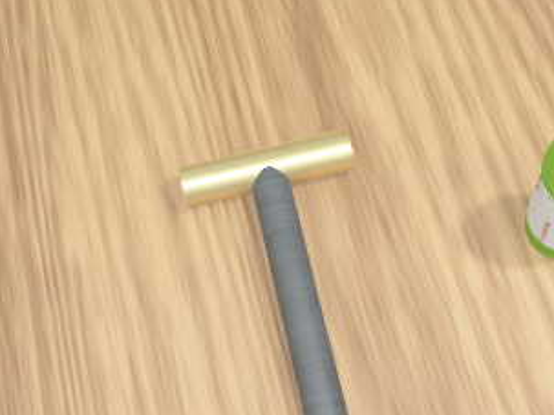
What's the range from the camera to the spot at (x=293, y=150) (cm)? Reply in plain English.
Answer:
Depth: 68.9 cm.
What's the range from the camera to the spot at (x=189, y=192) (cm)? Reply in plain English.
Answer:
Depth: 68.7 cm.
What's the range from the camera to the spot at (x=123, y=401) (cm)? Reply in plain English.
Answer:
Depth: 65.9 cm.
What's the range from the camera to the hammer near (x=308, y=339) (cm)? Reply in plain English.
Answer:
Depth: 63.9 cm.
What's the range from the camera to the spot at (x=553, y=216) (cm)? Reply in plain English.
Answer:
Depth: 62.5 cm.
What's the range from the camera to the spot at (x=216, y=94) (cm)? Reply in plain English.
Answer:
Depth: 74.1 cm.
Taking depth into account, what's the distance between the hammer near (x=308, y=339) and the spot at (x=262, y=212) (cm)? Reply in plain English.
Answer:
8.8 cm or so.
